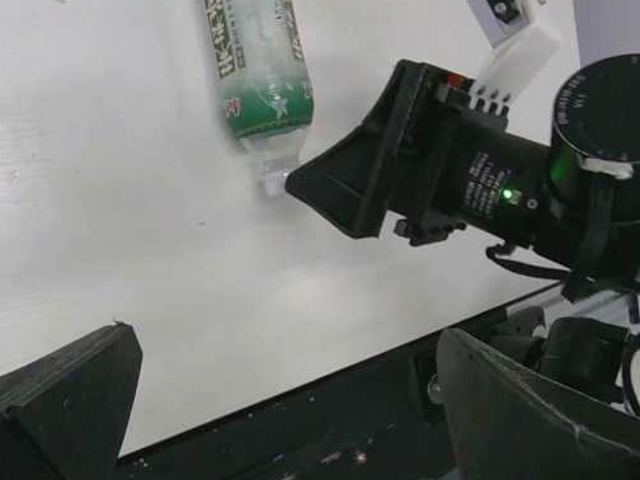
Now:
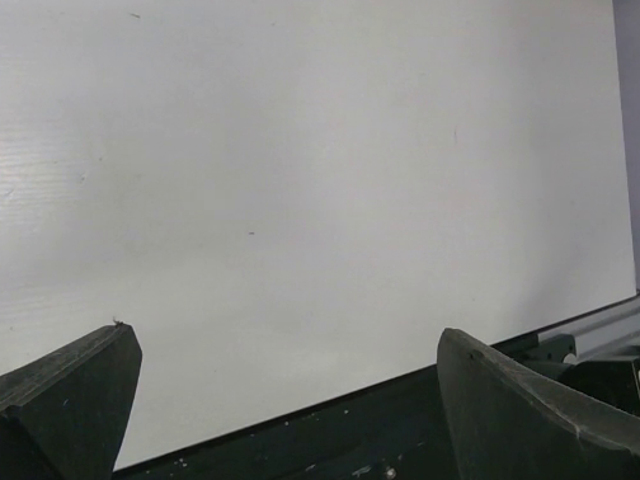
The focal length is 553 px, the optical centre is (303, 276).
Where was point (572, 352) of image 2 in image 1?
[541, 324]
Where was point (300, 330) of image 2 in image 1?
[258, 320]
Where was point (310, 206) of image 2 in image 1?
[262, 192]
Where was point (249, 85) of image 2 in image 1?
[189, 69]
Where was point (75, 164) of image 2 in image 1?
[5, 162]
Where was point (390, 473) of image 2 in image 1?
[361, 457]
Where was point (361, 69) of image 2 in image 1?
[308, 46]
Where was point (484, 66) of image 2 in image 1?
[438, 38]
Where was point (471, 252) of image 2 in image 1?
hidden
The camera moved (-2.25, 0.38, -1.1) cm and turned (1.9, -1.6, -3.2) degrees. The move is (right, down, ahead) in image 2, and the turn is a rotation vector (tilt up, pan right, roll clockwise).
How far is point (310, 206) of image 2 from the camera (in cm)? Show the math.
Same point in image 1: (262, 192)
Lens distortion: small
Without the rotation = (262, 192) rotated by (-1.9, 1.6, 3.2) degrees = (282, 209)
Parallax in x = 282 - 310 = -28 px
Pixels from centre = 282 - 303 = -21 px
Depth = (focal length × move right - pixels from centre × move ahead) / parallax = (553 × (-2.25) - (-21) × (-1.1)) / (-28) = (-1244.25 - 23.1) / (-28) = -1267.35 / (-28) = 45.3 cm
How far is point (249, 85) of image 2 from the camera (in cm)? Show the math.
Same point in image 1: (189, 69)
Lens distortion: small
Without the rotation = (189, 69) rotated by (-1.9, 1.6, 3.2) degrees = (217, 85)
Parallax in x = 217 - 249 = -32 px
Pixels from centre = 217 - 303 = -86 px
Depth = (focal length × move right - pixels from centre × move ahead) / parallax = (553 × (-2.25) - (-86) × (-1.1)) / (-32) = (-1244.25 - 94.6) / (-32) = -1338.85 / (-32) = 41.8 cm
